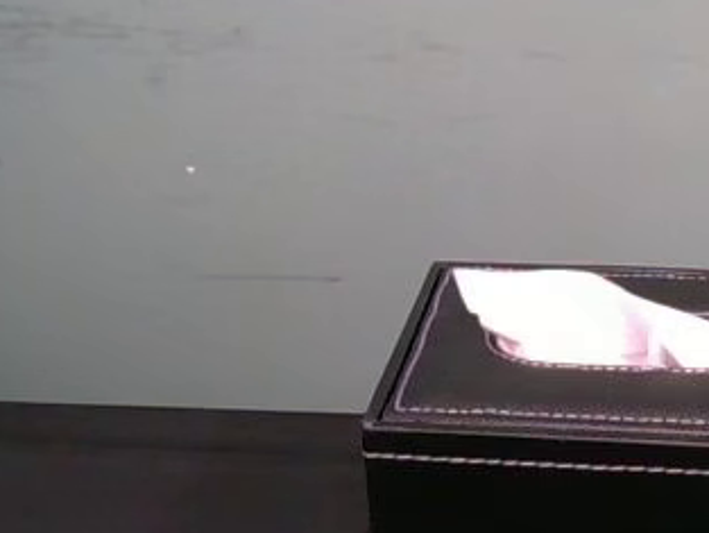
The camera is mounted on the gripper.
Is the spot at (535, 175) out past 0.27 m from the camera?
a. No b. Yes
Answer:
b
